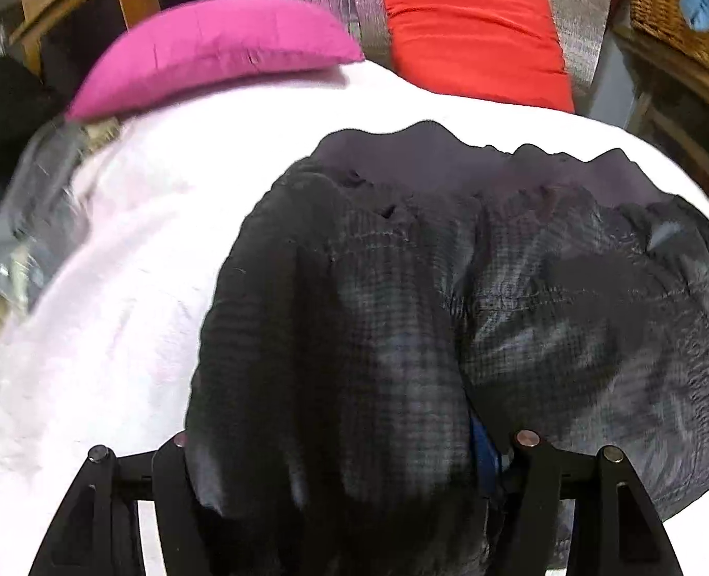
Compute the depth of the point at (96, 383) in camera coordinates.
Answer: The point at (96, 383) sits about 19.4 centimetres away.
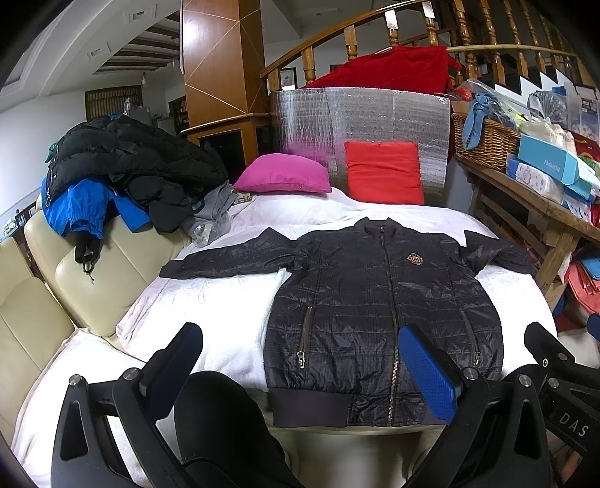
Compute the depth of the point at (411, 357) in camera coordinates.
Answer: The point at (411, 357) sits about 9.6 centimetres away.
